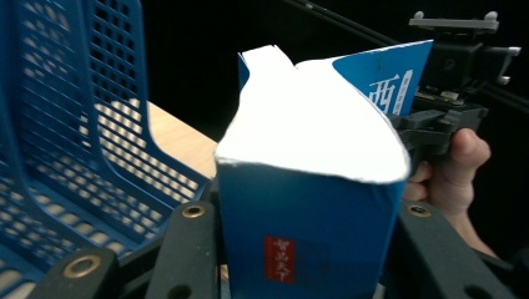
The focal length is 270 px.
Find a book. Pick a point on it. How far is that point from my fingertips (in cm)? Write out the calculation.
Where the fingertips would meet: pixel (287, 167), depth ≈ 11.4 cm
Book: pixel (306, 206), depth ≈ 6.2 cm
Ahead = object depth − fingertip depth = 6.2 − 11.4 = -5.2 cm
Right of the fingertips ≈ 0.0 cm
Down from the fingertips ≈ 0.5 cm
Total distance = √(ahead² + right² + down²) = √((-5.2)² + 0.0² + 0.5²) = 5.2 cm
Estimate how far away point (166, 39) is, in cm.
126.5
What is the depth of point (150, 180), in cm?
40.5
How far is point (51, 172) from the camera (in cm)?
35.4
